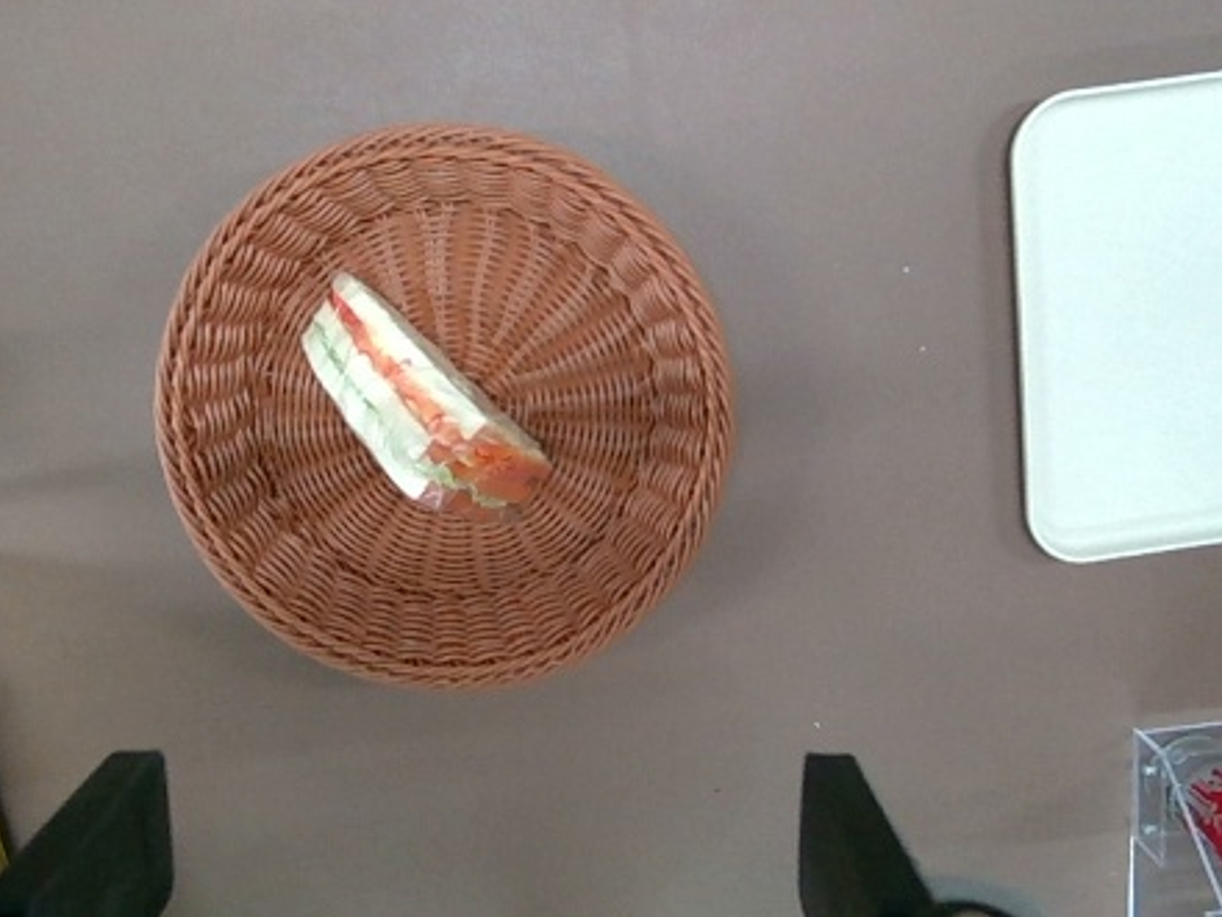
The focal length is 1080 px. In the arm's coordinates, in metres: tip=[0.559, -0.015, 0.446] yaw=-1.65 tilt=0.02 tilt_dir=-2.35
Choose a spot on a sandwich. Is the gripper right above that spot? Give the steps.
Sandwich: at (420, 404)
Spot straight below the gripper: (534, 380)
Gap right in the image ~ -0.050 m
Gap up in the image ~ 0.003 m
Image right, in the arm's axes = (cos(yaw), sin(yaw)) = (cos(-1.65), sin(-1.65)) = (-0.079, -0.997)
Image up, in the arm's axes = (-sin(yaw), cos(yaw)) = (0.997, -0.079)
Move = gap right * image right + gap up * image up = -0.050 * (-0.079, -0.997) + 0.003 * (0.997, -0.079) = (0.007, 0.050) m
Goal = tip + move = (0.559, -0.015) + (0.007, 0.050) = (0.566, 0.035) m
Distance to move = sqrt(0.007**2 + 0.050**2) = 0.050 m
Lined up (within 0.02 m)? 0.050 >= 0.02, so no
